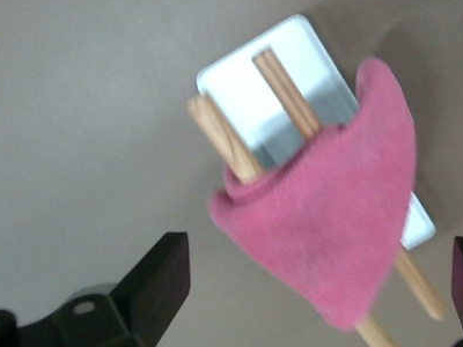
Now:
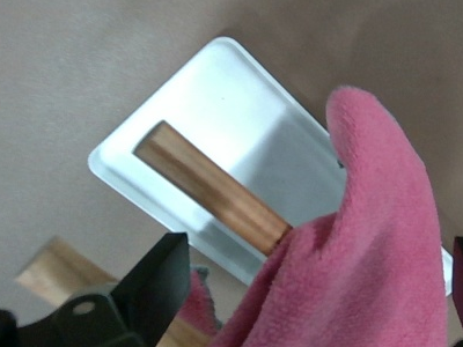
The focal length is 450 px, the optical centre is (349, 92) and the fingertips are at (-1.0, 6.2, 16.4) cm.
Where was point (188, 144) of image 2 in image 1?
[279, 63]
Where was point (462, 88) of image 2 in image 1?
[454, 85]
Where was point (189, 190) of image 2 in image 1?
[275, 87]
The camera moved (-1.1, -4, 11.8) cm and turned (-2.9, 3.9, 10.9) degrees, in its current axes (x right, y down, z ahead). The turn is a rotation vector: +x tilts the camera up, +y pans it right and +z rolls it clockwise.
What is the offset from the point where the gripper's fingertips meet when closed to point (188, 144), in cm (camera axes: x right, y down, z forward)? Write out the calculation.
Same point in image 1: (279, 63)
Lens distortion: small
Corrected for the turn = (279, 63) rotated by (2.9, -3.9, -10.9) degrees = (241, 57)
Parallax in y = 57 − 144 = -87 px
Pixels from centre = 57 − 92 = -35 px
Depth = (focal length × move down − pixels from centre × move ahead) / parallax = (450 × (-4) − (-35) × 11.8) / (-87) = (-1800 − (-413)) / (-87) = -1387 / (-87) = 15.9 cm
Right of the camera = (x − centre x) × depth / focal length = (188 − 349) × 15.9 / 450 = -5.7 cm
Down from the camera = (y − centre y) × depth / focal length = (144 − 92) × 15.9 / 450 = 1.8 cm
From the fingertips = (right, down, depth) − fingertips = (-5.7, 1.8, 15.9) − (-1.0, 6.2, 16.4) = (-4.7, -4.4, -0.5) cm
Between the fingers? no
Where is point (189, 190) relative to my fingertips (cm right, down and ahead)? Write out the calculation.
Same point in image 1: (275, 87)
Lens distortion: small
Corrected for the turn = (275, 87) rotated by (2.9, -3.9, -10.9) degrees = (241, 81)
Parallax in y = 81 − 190 = -109 px
Pixels from centre = 81 − 92 = -11 px
Depth = (focal length × move down − pixels from centre × move ahead) / parallax = (450 × (-4) − (-11) × 11.8) / (-109) = (-1800 − (-129.8)) / (-109) = -1670.2 / (-109) = 15.3 cm
Right of the camera = (x − centre x) × depth / focal length = (189 − 349) × 15.3 / 450 = -5.4 cm
Down from the camera = (y − centre y) × depth / focal length = (190 − 92) × 15.3 / 450 = 3.3 cm
From the fingertips = (right, down, depth) − fingertips = (-5.4, 3.3, 15.3) − (-1.0, 6.2, 16.4) = (-4.4, -2.9, -1.1) cm
Between the fingers? no
